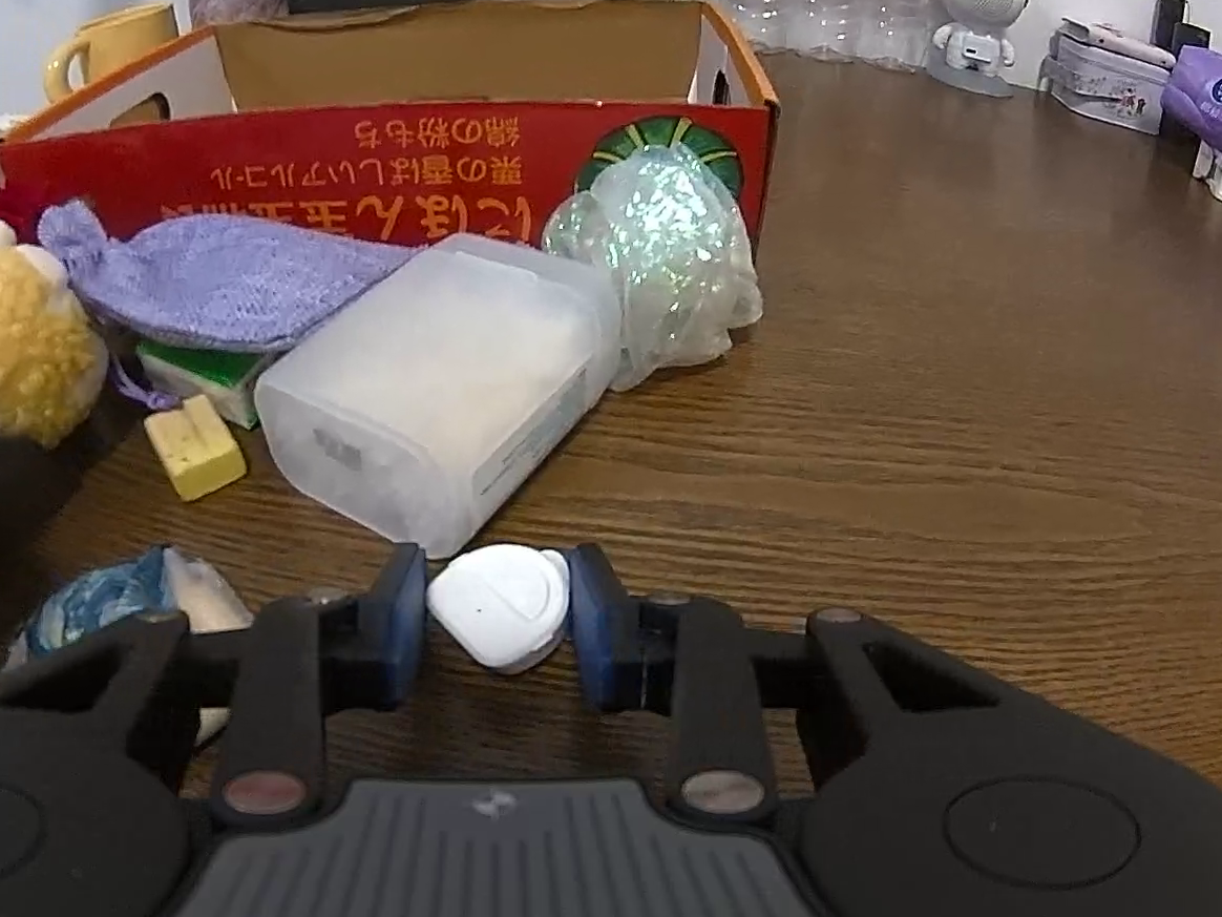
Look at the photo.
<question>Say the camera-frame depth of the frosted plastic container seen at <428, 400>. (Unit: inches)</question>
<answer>7.0 in</answer>
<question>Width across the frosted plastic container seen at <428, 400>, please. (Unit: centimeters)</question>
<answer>9.3 cm</answer>
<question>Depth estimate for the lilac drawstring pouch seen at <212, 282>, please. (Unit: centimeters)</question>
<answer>21.9 cm</answer>
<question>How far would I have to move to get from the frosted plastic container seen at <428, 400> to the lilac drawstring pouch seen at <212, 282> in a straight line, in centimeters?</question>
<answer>8.6 cm</answer>
